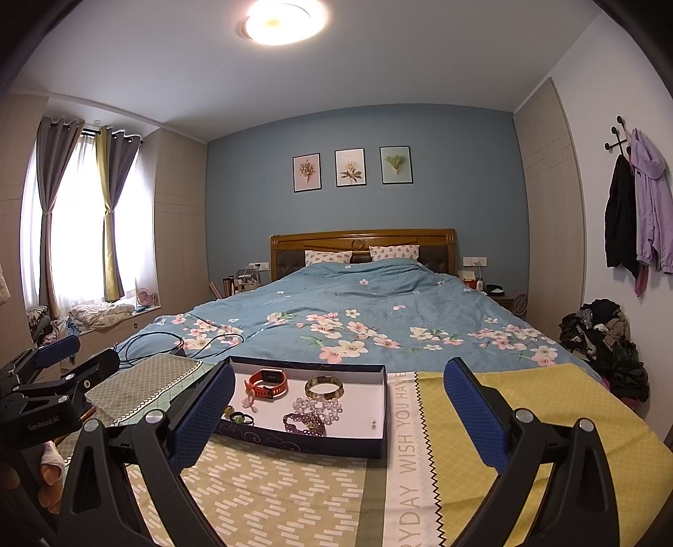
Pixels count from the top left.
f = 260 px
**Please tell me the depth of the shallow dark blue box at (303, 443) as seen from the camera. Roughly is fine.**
about 26 centimetres

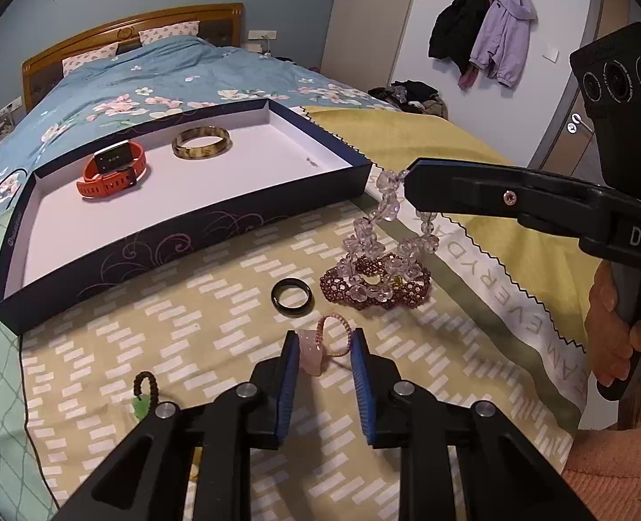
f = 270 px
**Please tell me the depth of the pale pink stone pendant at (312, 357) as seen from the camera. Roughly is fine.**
about 12 centimetres

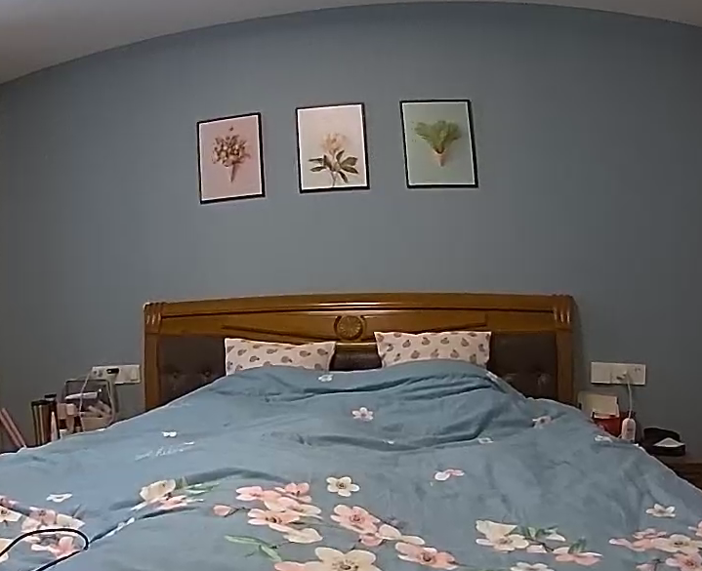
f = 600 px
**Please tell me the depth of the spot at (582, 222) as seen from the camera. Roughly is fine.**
about 243 centimetres

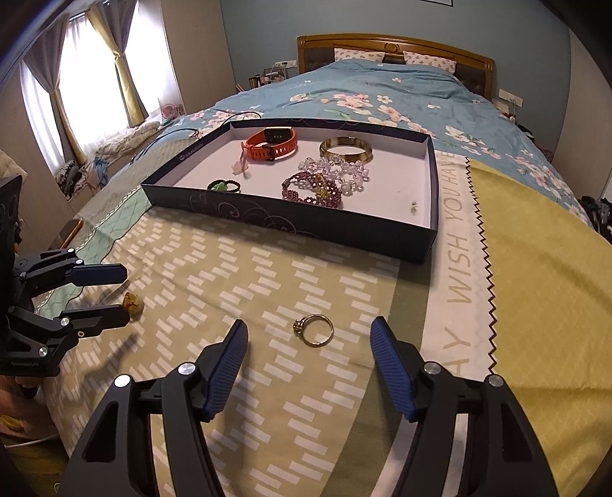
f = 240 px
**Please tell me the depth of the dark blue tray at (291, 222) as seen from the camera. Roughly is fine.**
about 17 centimetres

